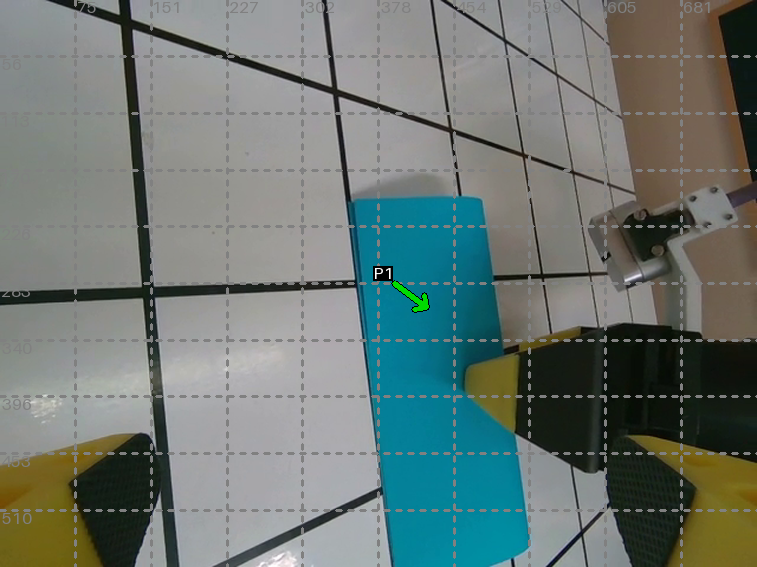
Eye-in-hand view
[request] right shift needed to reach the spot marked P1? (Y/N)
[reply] Y
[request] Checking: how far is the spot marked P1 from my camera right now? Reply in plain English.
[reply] Roughly 24.6 centimeters from the viewpoint.
